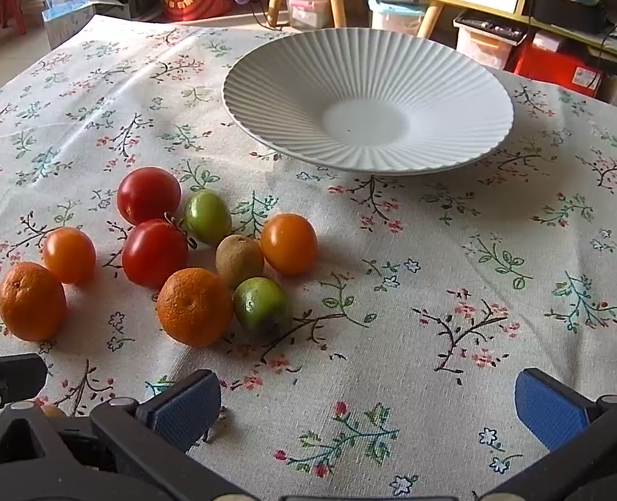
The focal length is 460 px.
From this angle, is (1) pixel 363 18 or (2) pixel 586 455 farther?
(1) pixel 363 18

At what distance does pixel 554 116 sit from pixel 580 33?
0.80m

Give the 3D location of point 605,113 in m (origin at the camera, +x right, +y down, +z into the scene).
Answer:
(0.285, -0.140, 0.363)

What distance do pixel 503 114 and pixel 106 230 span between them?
0.907 feet

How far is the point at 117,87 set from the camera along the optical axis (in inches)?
15.24

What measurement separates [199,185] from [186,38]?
261 mm

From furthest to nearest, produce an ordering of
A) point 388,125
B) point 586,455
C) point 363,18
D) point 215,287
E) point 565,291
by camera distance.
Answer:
point 363,18 → point 388,125 → point 565,291 → point 215,287 → point 586,455

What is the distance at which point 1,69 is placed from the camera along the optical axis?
4.042 ft

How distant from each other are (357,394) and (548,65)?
112.5cm

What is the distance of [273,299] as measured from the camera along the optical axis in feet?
0.68

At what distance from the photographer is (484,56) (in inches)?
42.27

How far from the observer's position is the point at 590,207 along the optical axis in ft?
0.90

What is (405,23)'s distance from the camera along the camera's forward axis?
3.641ft

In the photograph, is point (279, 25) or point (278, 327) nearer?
point (278, 327)

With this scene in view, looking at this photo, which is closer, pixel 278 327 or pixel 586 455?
pixel 586 455

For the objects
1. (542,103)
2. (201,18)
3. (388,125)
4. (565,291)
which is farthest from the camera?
(201,18)

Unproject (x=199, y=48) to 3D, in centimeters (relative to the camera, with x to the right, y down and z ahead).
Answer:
(-11.6, -20.6, 42.9)

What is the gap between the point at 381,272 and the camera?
243mm

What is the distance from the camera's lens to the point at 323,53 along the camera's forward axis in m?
0.36

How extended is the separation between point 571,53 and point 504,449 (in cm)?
114.2

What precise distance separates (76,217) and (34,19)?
174.1cm

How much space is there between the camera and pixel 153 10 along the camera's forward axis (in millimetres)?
1321

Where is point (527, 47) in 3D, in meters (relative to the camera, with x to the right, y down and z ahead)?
(0.546, -0.533, 0.993)
